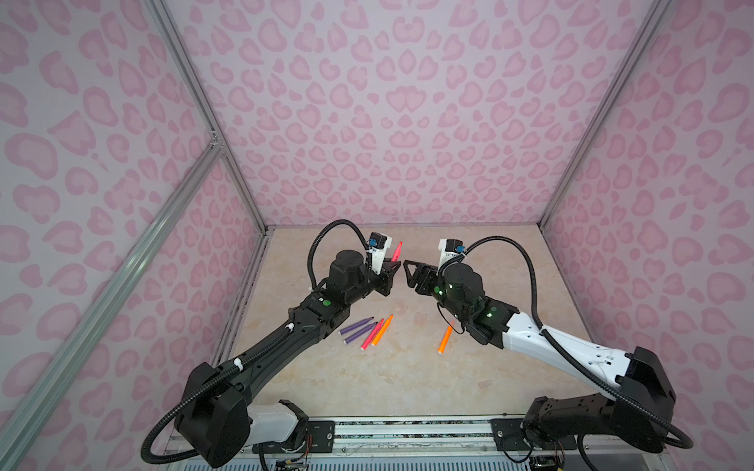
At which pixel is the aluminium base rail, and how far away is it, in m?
(454, 429), 0.768 m
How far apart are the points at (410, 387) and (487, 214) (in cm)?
75.9
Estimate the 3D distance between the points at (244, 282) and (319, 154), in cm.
55.3
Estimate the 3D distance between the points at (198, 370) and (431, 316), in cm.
68.6
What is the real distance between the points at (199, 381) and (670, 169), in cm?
107.5
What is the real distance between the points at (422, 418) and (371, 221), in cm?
75.7
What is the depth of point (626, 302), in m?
0.861
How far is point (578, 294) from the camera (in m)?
1.068
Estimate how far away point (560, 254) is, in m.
1.172
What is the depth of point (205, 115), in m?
0.875
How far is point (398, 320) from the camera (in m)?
0.962
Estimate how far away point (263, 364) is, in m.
0.456
